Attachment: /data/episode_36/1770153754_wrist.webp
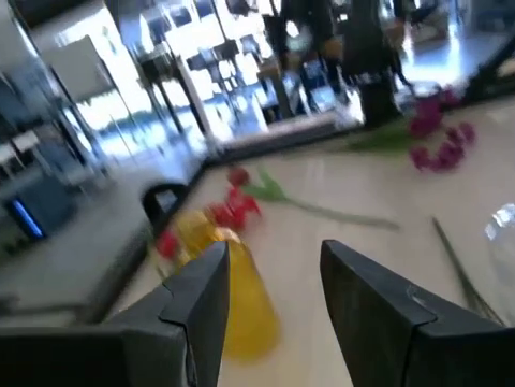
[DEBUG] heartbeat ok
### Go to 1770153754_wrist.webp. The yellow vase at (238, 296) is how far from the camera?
The z-distance from the camera to the yellow vase at (238, 296) is 0.274 m.

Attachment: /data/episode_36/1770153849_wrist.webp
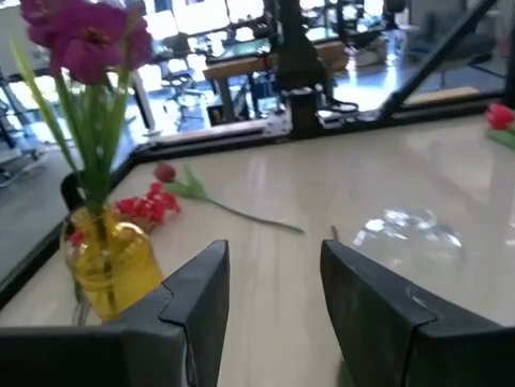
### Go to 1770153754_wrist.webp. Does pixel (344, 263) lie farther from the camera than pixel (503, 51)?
no

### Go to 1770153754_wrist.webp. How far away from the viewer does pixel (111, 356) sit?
Judging by eye, pixel (111, 356) is 0.035 m from the camera.

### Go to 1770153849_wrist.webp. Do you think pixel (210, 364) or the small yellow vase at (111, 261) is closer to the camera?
Comparing pixel (210, 364) and the small yellow vase at (111, 261), the smaller distance from the camera belongs to pixel (210, 364).

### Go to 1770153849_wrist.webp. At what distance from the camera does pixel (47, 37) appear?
Pixel (47, 37) has a depth from the camera of 0.192 m.

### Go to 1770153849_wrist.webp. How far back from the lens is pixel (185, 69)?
Seen from the camera, pixel (185, 69) lies at a depth of 3.915 m.

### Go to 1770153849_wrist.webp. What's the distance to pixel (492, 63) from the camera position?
Pixel (492, 63) is at a depth of 3.645 m.

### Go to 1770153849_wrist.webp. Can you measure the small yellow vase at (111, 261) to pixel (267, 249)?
Measured in 3D, the distance from the small yellow vase at (111, 261) to pixel (267, 249) is 0.186 m.

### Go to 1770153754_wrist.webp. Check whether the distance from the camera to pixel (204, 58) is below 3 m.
no

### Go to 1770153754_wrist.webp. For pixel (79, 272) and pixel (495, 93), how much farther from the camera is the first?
The depth of pixel (79, 272) exceeds that of pixel (495, 93) by 1.773 m.

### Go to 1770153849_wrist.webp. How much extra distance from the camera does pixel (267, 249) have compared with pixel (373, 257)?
Pixel (267, 249) sits deeper in the scene than pixel (373, 257), by 0.158 m.

